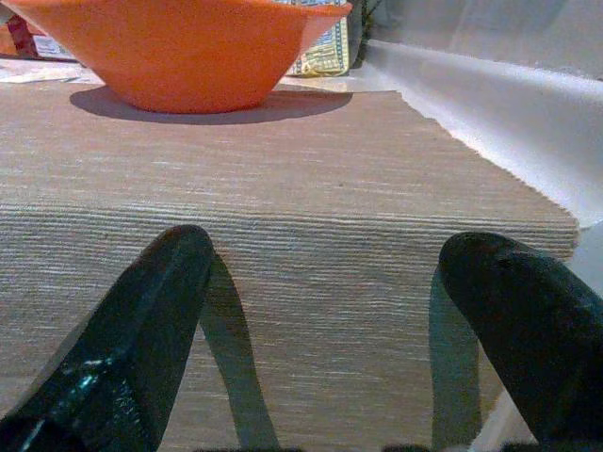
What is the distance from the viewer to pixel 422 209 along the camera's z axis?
111 mm

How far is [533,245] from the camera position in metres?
0.108

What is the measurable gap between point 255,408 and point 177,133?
0.414 feet

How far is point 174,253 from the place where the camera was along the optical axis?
3.21 inches

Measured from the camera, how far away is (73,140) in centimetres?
16.5

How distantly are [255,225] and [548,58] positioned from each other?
0.147 metres

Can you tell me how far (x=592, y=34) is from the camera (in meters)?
0.139

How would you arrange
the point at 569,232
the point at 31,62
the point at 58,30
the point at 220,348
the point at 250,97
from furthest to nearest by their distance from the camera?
the point at 31,62
the point at 250,97
the point at 58,30
the point at 220,348
the point at 569,232

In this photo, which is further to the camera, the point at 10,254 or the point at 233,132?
the point at 233,132

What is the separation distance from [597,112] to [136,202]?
5.82 inches

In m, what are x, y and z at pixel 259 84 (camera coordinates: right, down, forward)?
(-0.024, -0.080, 0.220)

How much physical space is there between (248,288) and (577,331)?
0.264 feet

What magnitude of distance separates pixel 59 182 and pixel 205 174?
0.151ft

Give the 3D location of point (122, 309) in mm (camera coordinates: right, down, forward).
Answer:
(-30, 15, 64)

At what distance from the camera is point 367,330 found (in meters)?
0.120

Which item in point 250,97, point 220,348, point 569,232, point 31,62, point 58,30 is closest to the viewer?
point 569,232

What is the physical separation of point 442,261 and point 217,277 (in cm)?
6.5

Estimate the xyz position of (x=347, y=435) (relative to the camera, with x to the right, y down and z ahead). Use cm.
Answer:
(1.9, 8.7, 15.3)

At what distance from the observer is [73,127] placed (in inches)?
7.35

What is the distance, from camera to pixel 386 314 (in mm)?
117

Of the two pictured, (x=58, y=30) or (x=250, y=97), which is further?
(x=250, y=97)

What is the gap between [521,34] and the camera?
0.182 m

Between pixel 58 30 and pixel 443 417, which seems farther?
pixel 58 30
